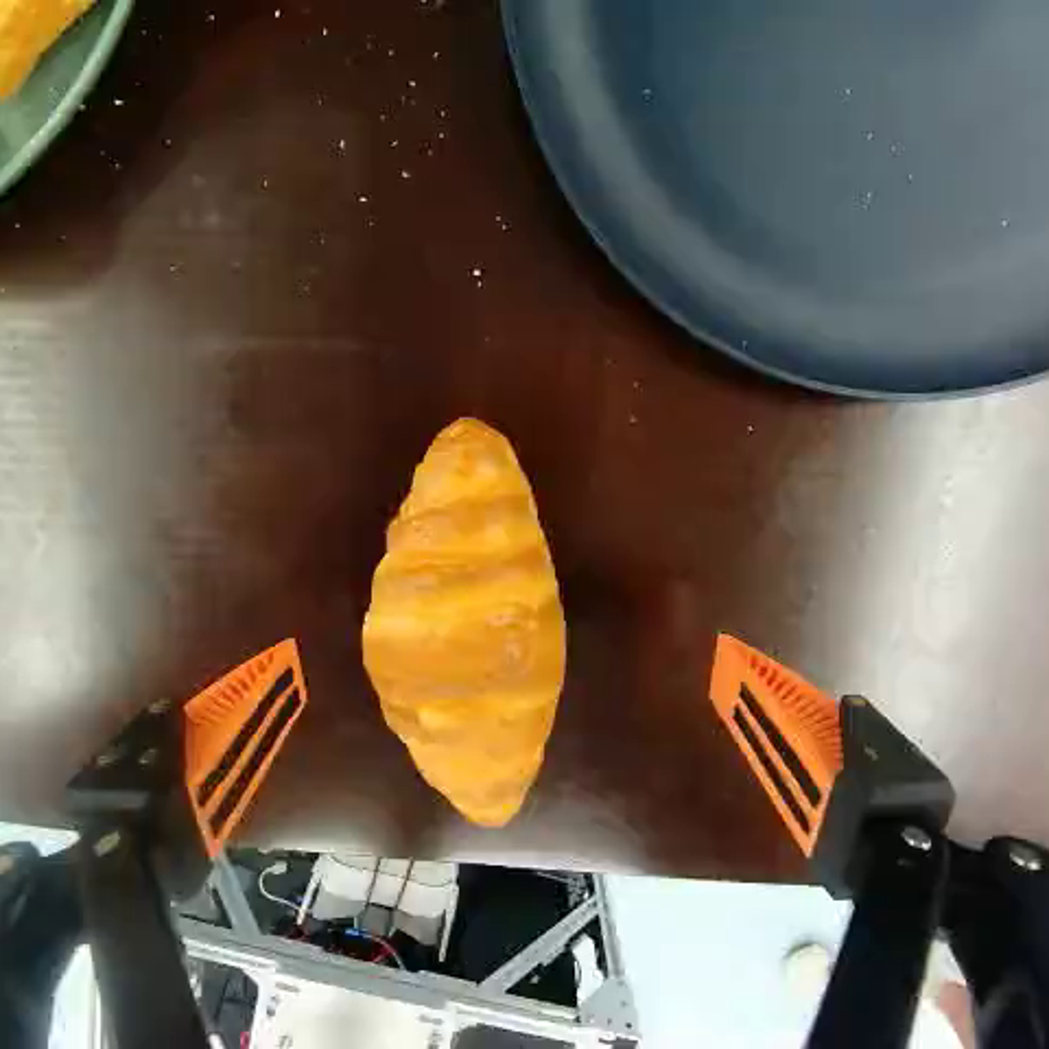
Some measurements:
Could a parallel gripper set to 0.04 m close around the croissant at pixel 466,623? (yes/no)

no

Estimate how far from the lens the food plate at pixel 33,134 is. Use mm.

The food plate at pixel 33,134 sits about 163 mm away.

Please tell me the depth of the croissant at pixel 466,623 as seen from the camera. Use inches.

6.1 in.

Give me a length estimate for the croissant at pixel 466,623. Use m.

Best guess, 0.136 m.

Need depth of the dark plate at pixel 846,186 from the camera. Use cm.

16.2 cm.

